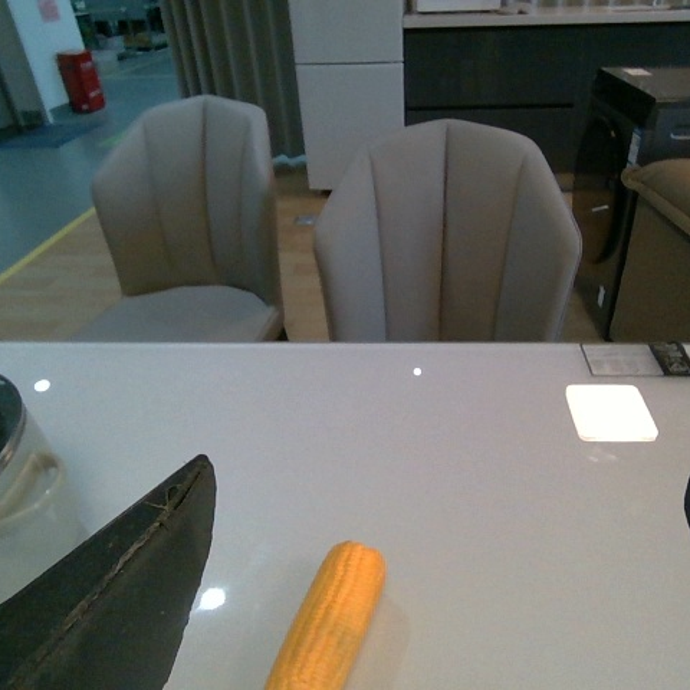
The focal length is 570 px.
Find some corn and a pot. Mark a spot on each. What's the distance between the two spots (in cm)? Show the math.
Corn: pixel (331, 624), depth: about 37.9 cm
Pot: pixel (10, 523), depth: about 36.5 cm
Offset across the image: about 21.7 cm
Depth offset = 37.9 - 36.5 = 1.4 cm
Distance = sqrt(offset across the image^2 + depth offset^2) = sqrt(21.7^2 + 1.4^2) = 21.7 cm
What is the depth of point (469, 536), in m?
0.510
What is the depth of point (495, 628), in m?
0.431
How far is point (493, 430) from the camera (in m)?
0.640
